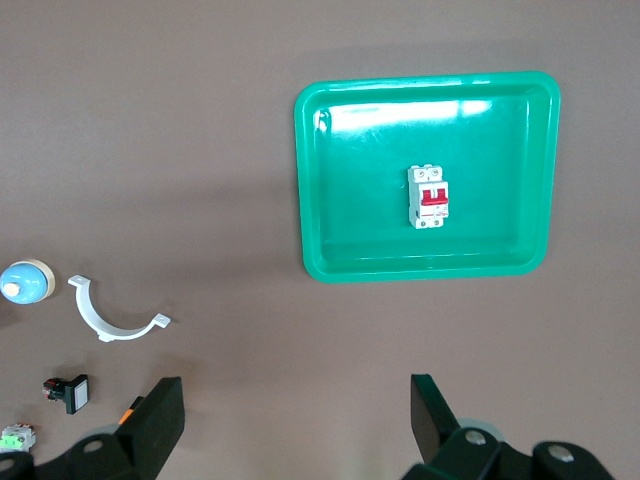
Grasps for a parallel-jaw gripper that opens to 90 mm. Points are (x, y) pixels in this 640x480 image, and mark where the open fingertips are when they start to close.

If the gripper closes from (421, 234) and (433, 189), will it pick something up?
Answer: No

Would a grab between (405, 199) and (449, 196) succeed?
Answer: Yes

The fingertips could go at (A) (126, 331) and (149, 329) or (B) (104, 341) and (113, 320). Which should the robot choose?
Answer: B

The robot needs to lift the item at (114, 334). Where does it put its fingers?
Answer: [[103, 348], [113, 311]]

